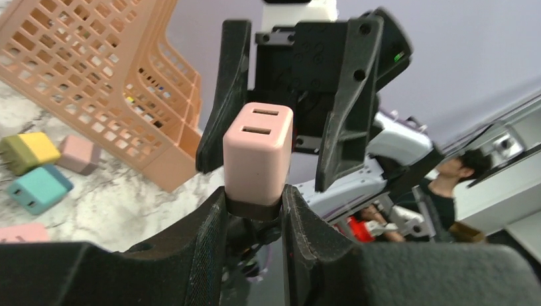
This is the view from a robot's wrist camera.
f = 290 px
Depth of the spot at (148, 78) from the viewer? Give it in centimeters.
56.4 cm

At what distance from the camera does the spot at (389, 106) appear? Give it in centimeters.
74.9 cm

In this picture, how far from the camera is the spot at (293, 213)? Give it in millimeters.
103 mm

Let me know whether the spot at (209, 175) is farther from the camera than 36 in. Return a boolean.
false

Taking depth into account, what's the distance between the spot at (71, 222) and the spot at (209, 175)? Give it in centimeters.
34.7 cm

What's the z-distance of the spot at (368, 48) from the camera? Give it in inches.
7.2 in

